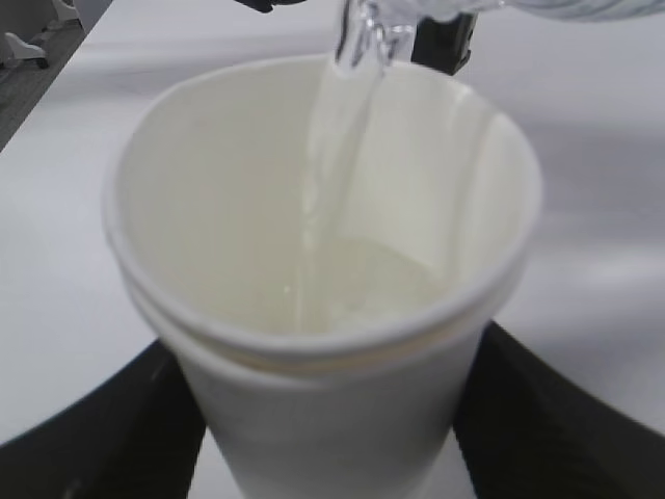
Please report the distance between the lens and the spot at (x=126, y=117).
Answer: The depth is 363mm.
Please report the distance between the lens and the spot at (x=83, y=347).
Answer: The depth is 220mm.
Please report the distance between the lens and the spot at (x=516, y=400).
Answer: The depth is 87mm.
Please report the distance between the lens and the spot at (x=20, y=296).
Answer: The depth is 245mm.
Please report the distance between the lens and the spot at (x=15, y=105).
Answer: The depth is 1742mm.
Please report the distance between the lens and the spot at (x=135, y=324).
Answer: The depth is 226mm.
